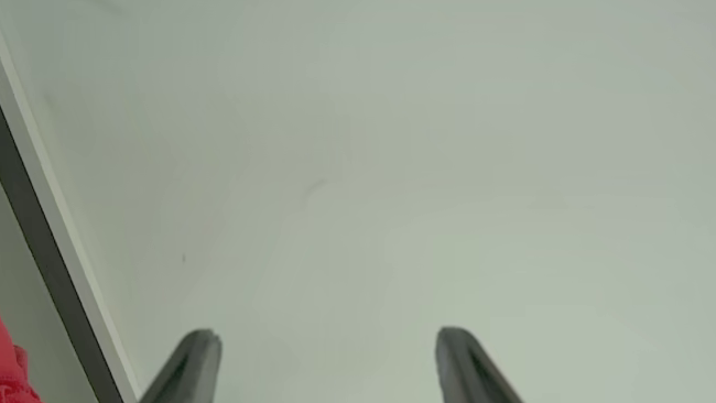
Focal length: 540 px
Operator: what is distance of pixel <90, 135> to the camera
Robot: 60.0 cm
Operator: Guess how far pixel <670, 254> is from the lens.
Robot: 58.9 cm
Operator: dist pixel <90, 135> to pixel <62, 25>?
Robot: 11.2 cm
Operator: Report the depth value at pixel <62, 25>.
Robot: 56.4 cm
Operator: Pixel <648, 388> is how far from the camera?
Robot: 64.3 cm
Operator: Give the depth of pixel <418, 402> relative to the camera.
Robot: 68.0 cm
